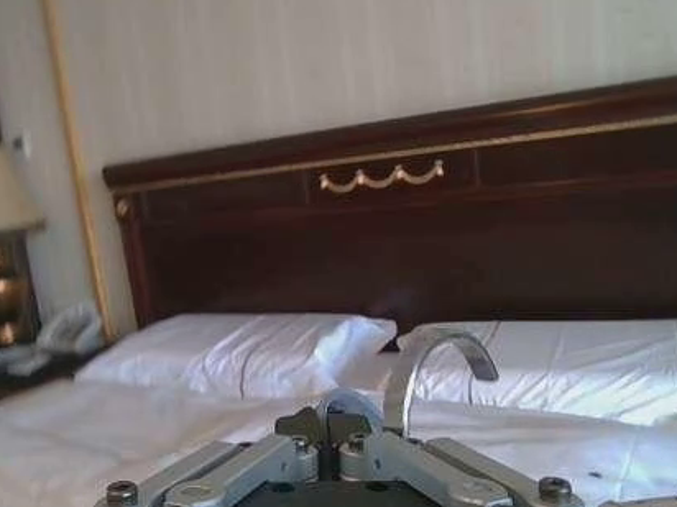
Depth reading at the surface at (577,95) in m? Just the number.
1.52
Estimate depth: the surface at (523,117). Answer in m. Just the number.
1.58
depth from camera for the surface at (359,274)
Answer in m. Just the number.
1.85
What's the distance from my viewpoint to the surface at (221,424) in m? Just the number.
1.20
